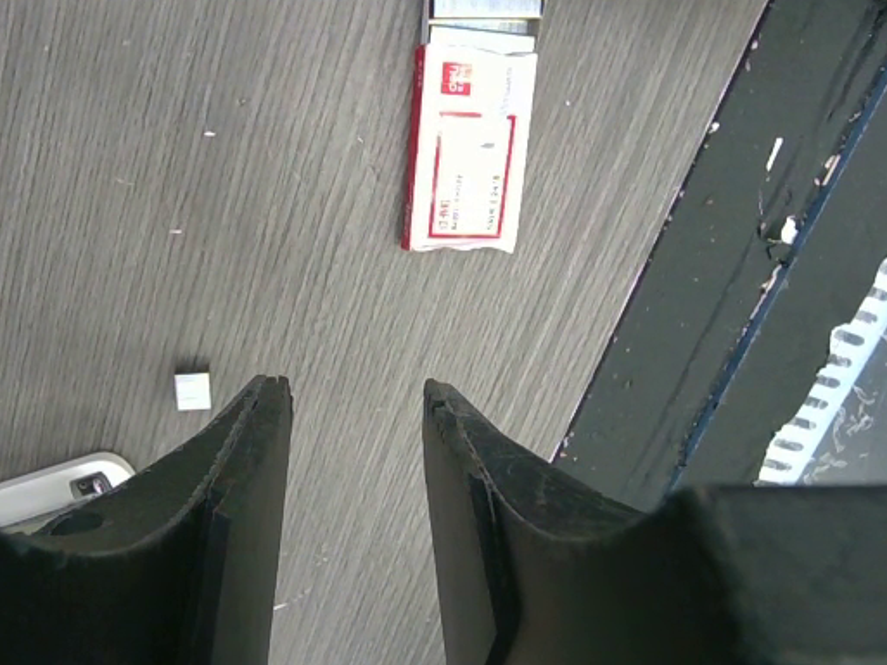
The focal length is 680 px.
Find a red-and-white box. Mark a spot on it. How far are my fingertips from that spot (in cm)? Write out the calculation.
Where the fingertips would meet: pixel (352, 392), depth ≈ 14.9 cm
Red-and-white box: pixel (472, 94), depth ≈ 22.0 cm
Forward = object depth - fingertip depth = 22.0 - 14.9 = 7.1 cm
Right of the fingertips ≈ 3.7 cm
Down from the fingertips ≈ -8.8 cm
Straight-line distance = √(forward² + right² + down²) = √(7.1² + 3.7² + (-8.8)²) = 11.9 cm
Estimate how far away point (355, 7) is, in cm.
21.6
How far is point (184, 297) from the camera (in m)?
0.237
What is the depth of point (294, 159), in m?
0.229
